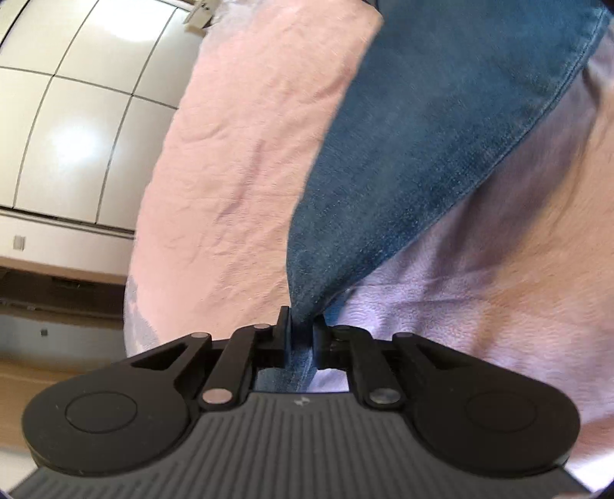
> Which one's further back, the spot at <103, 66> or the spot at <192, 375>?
The spot at <103, 66> is more distant.
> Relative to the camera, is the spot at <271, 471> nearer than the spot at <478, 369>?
Yes
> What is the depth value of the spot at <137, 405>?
About 5.3 cm from the camera.
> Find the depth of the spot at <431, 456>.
Approximately 4.2 cm.
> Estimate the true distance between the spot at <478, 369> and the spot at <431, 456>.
About 3.4 cm.
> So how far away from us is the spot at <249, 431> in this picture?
Depth: 5.2 cm.
